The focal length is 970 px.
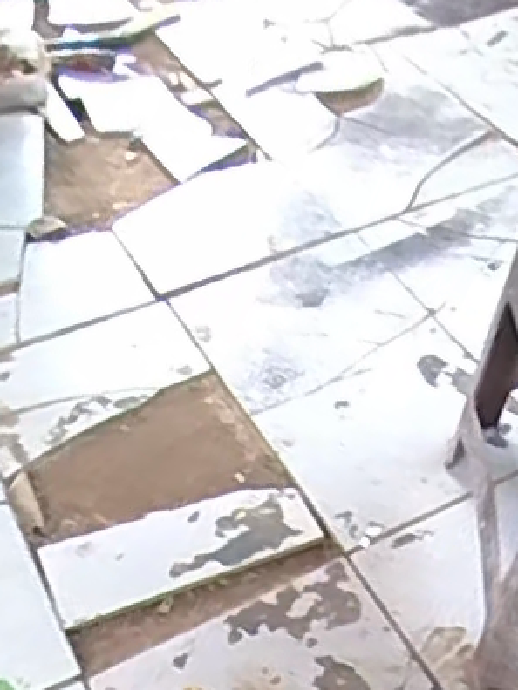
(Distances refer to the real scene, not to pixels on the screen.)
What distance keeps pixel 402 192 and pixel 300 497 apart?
0.495 meters

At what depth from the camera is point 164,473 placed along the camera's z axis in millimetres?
953

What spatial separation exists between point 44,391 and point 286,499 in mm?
287

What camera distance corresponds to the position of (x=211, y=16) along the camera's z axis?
5.282 feet

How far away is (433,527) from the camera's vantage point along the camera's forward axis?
885mm

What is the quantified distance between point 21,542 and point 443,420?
0.424 metres

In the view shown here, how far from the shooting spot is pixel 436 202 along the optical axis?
123.7cm

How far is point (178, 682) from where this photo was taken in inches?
30.59

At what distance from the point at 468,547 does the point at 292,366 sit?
28.2 centimetres

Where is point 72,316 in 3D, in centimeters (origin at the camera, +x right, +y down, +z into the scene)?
(-20.4, -2.9, 108.9)

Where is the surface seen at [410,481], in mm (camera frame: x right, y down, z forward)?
(147, 133, 926)

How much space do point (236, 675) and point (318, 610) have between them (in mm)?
92

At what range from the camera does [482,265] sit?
1.144m

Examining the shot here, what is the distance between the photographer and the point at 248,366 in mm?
1041

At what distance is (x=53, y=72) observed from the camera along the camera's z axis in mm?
1415

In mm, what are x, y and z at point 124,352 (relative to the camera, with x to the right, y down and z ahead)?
(-144, 11, 1059)

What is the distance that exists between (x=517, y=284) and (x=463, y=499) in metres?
0.249

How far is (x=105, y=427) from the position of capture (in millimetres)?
989
